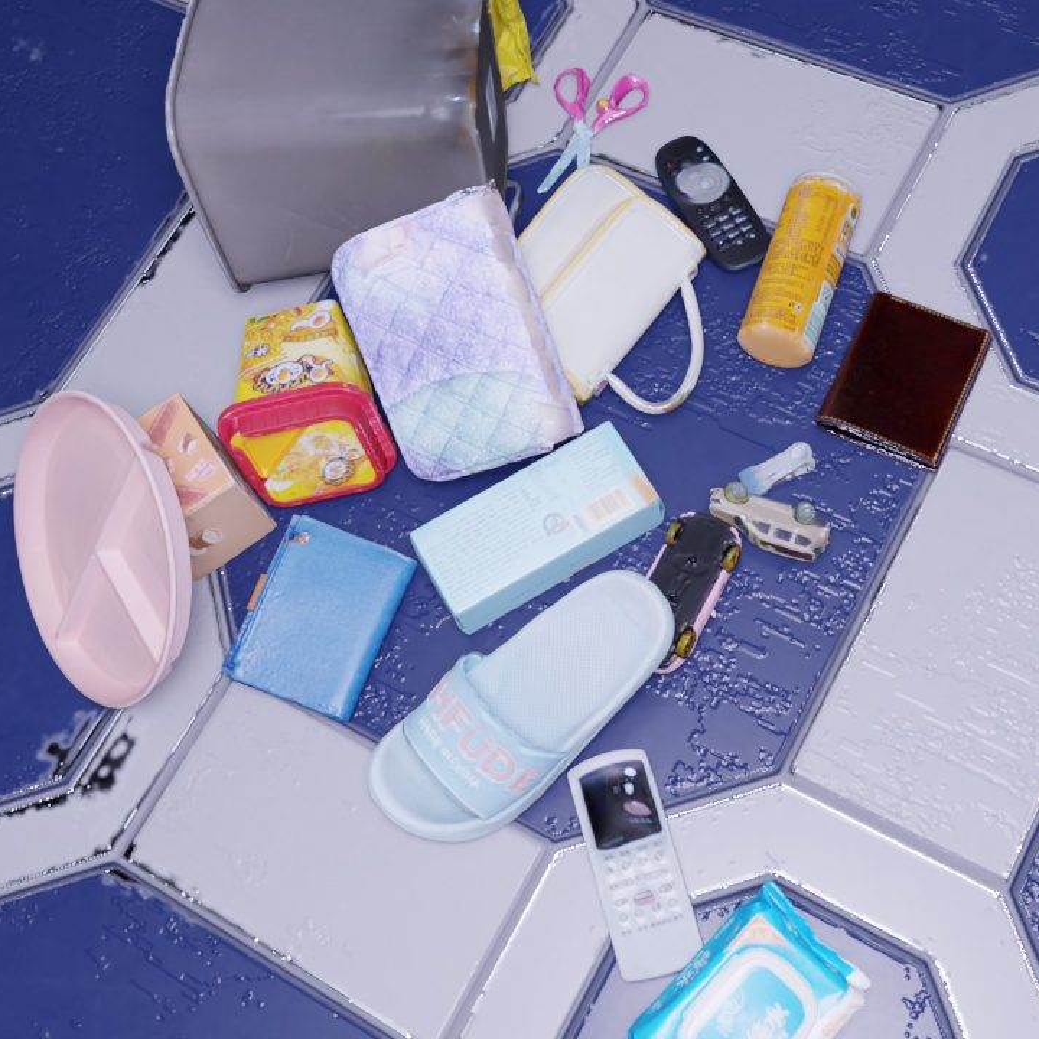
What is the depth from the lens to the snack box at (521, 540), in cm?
96.7
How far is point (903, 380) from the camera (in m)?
0.973
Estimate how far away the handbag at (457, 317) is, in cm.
96.8
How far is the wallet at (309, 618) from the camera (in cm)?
97.6
